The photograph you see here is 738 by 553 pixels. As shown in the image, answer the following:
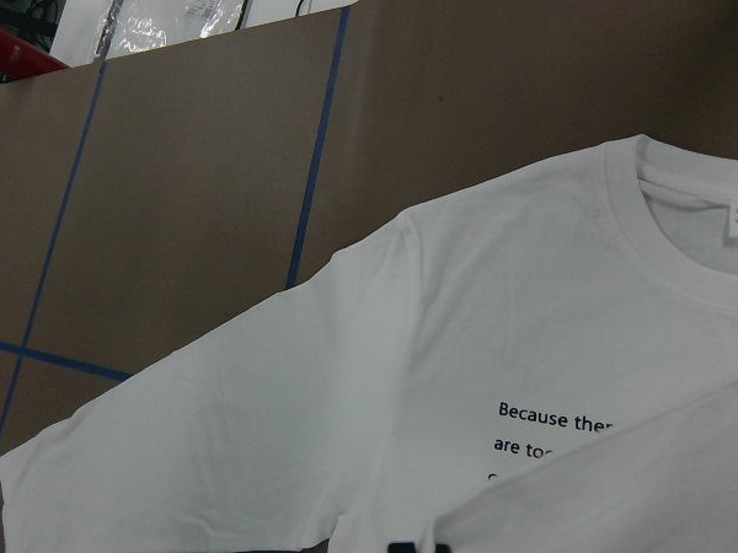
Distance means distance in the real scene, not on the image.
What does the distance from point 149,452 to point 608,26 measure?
0.542 m

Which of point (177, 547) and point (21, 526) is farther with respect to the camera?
point (21, 526)

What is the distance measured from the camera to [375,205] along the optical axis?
486 mm

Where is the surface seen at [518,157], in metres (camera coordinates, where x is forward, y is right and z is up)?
(0.430, 0.113, 0.090)

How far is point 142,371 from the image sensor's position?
58.1 cm

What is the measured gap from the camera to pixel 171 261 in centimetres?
60.0

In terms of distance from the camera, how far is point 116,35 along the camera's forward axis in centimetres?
98.5

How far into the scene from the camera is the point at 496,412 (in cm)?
39.2

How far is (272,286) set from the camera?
1.711ft

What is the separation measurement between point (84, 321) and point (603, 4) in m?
0.608

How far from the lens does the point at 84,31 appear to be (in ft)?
3.425

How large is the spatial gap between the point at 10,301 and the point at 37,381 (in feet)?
0.456

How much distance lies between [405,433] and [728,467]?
0.679ft

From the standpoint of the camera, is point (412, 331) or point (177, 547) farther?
point (177, 547)

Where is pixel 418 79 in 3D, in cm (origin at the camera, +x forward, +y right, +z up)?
(49.3, 4.3, 17.2)

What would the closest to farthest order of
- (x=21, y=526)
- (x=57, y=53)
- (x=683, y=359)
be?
1. (x=683, y=359)
2. (x=21, y=526)
3. (x=57, y=53)

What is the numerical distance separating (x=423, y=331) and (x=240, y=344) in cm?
18.4

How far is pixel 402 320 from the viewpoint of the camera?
0.445 metres

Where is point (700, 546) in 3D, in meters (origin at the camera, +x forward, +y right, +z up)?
(0.283, 0.165, -0.135)

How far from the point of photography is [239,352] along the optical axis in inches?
20.53

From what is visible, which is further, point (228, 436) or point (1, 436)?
point (1, 436)

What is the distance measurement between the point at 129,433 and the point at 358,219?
318mm

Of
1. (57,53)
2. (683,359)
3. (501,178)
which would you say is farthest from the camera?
(57,53)
